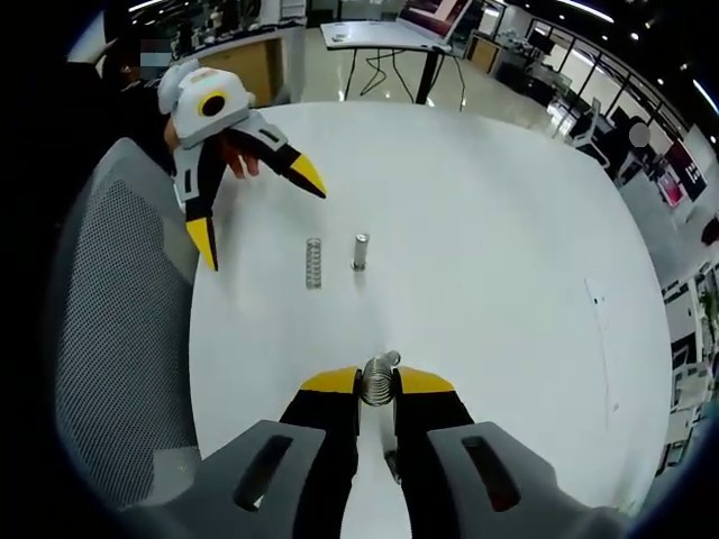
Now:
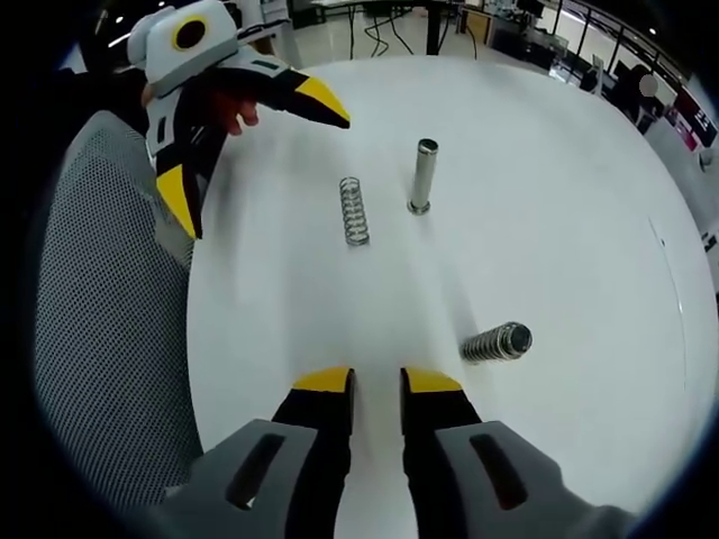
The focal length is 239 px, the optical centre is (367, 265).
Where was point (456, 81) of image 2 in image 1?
[431, 138]
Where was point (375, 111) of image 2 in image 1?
[349, 169]
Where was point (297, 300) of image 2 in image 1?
[270, 317]
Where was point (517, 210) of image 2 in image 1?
[437, 273]
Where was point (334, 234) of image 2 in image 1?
[299, 276]
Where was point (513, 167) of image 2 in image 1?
[448, 235]
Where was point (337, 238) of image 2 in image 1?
[301, 279]
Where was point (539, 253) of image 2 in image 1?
[445, 308]
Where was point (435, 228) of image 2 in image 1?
[367, 282]
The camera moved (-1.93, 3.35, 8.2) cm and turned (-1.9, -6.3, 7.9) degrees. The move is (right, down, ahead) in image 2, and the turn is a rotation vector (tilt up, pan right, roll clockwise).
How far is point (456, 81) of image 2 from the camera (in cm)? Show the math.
In image 1: (431, 138)
Lens distortion: too large to triangulate
Estimated depth ≈ 27.4 cm
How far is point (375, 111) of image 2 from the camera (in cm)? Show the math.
In image 1: (349, 169)
Lens distortion: too large to triangulate
Estimated depth ≈ 23.3 cm
